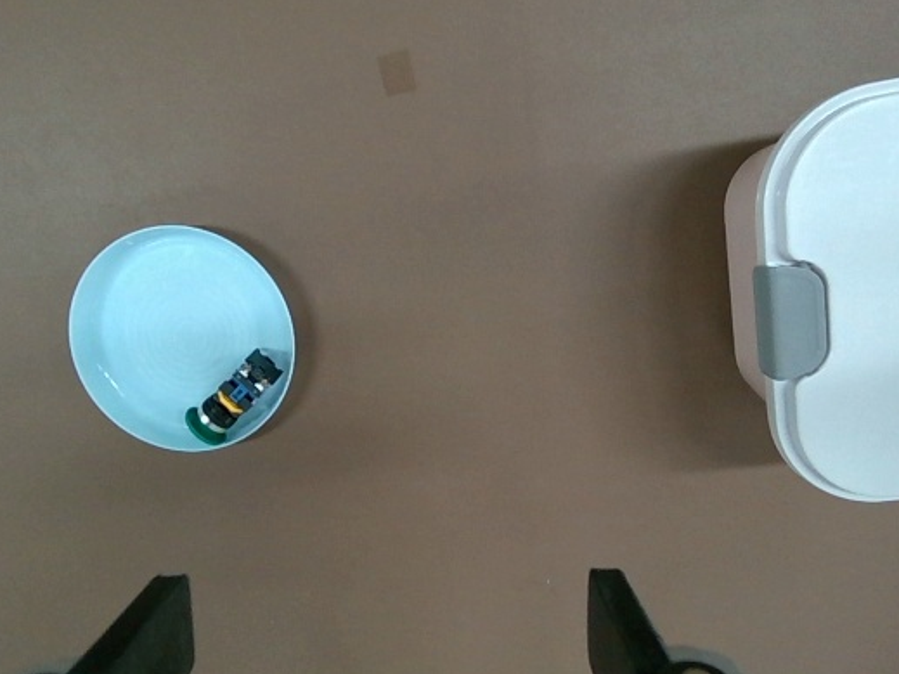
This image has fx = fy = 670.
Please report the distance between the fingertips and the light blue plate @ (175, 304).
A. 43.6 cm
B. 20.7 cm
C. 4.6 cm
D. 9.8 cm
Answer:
A.
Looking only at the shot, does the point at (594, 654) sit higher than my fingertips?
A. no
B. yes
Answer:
A.
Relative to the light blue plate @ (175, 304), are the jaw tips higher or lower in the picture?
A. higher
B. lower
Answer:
B.
